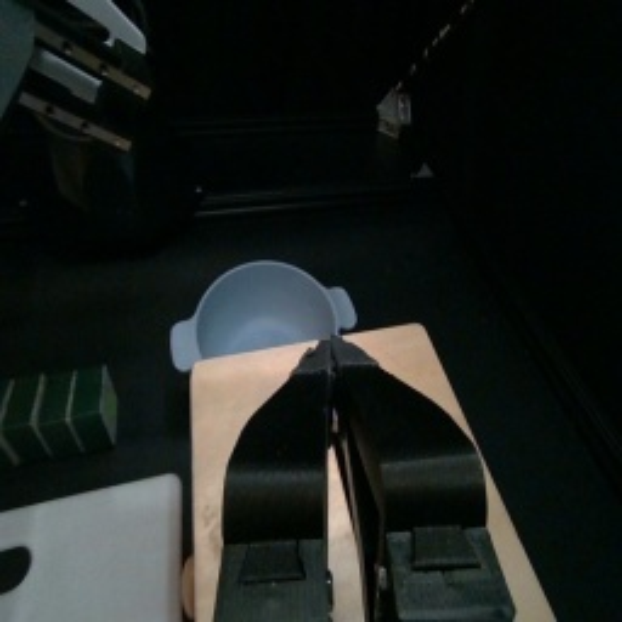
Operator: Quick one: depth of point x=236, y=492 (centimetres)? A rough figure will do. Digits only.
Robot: 7
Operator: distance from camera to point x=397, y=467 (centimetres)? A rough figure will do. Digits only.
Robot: 7
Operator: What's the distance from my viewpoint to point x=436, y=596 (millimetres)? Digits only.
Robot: 65
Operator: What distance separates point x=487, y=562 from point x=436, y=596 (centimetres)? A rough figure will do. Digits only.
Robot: 1
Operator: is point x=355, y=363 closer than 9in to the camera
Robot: Yes.
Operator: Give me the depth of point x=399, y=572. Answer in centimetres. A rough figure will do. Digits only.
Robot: 7
